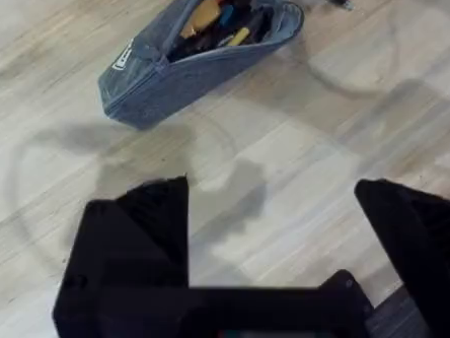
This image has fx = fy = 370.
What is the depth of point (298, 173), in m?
0.458
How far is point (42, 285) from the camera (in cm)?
40.7
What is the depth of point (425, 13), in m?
0.487
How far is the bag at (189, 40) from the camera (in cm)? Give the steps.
Actual span ≈ 9.6 cm
Edge pixels: (167, 5), (218, 85)
Apparent span = sqrt((218 - 167)^2 + (85 - 5)^2) = 95 px
Depth = focal length * actual span / apparent span = 370 * 9.6 / 95 = 37.4 cm
